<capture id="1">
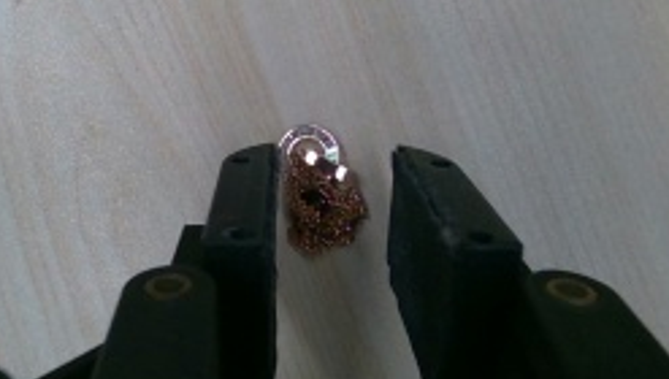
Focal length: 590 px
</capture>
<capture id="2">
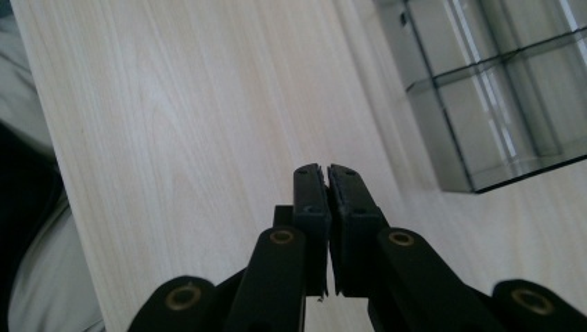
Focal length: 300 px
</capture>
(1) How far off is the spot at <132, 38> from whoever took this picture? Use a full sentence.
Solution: The distance between the lens and the spot at <132, 38> is 19.0 centimeters.
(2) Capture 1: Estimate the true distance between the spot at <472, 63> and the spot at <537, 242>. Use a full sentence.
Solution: Going straight from the spot at <472, 63> to the spot at <537, 242> covers 3.8 centimeters.
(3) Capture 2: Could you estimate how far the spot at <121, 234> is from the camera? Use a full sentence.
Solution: The spot at <121, 234> sits 18.3 centimeters from the camera.
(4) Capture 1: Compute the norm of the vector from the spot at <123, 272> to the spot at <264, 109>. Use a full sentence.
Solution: The spot at <264, 109> lies at a distance from the spot at <123, 272> of about 4.3 centimeters.
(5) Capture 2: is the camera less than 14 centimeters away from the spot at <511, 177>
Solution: no
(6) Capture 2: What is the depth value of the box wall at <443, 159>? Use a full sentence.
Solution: The distance from the camera to the box wall at <443, 159> is 18.3 centimeters.
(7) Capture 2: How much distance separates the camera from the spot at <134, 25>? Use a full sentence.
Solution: The spot at <134, 25> sits 19.0 centimeters from the camera.
